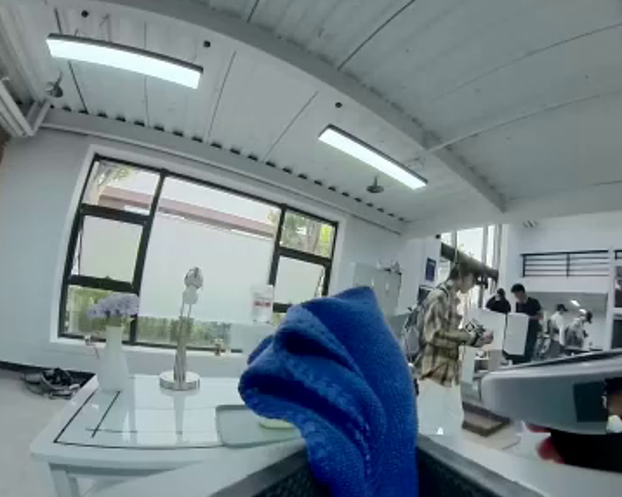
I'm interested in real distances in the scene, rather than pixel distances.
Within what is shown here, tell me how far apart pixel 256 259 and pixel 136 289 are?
5.174ft

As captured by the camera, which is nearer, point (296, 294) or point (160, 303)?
point (160, 303)

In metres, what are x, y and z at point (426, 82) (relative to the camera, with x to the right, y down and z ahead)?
(0.790, -1.287, 1.751)

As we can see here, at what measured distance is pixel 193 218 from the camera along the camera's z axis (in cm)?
346.8

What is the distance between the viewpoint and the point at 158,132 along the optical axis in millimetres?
3025

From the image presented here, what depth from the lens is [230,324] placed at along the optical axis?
3.45 metres

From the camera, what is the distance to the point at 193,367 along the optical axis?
9.537 ft

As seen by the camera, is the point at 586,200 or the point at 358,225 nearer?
the point at 586,200

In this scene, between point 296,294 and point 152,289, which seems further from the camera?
point 296,294

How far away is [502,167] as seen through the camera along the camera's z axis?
93.12 inches

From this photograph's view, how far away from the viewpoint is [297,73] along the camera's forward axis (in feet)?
5.82

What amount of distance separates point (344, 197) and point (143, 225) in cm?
277.8

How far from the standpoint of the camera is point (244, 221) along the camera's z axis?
12.338ft

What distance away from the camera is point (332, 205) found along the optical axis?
4010 mm

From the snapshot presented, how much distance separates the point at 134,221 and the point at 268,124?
1966 millimetres

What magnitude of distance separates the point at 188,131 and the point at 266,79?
1376 millimetres

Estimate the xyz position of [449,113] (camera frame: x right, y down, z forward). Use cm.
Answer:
(109.2, -119.1, 196.6)
